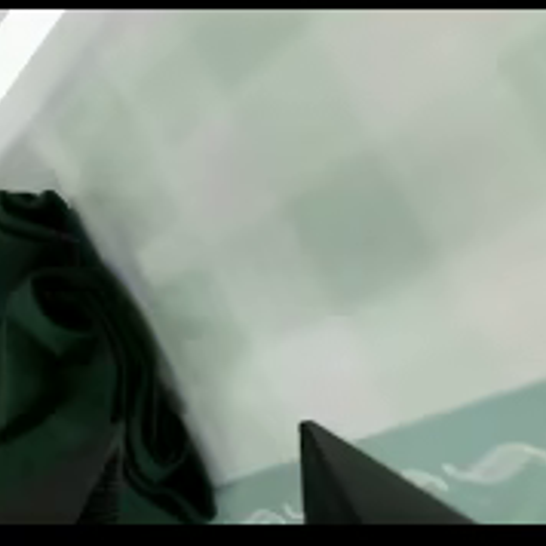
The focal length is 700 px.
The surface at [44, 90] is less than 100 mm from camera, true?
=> no
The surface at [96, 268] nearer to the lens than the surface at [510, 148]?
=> no
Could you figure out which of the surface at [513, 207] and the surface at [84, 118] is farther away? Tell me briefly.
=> Looks like the surface at [84, 118].
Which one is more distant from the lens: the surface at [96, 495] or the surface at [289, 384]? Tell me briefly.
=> The surface at [289, 384] sits farther back.
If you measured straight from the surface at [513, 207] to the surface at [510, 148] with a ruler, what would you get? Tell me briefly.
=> ~15 mm
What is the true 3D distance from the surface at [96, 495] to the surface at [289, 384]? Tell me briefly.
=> Looks like 110 mm.
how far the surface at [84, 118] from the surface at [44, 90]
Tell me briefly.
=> That's roughly 25 mm.
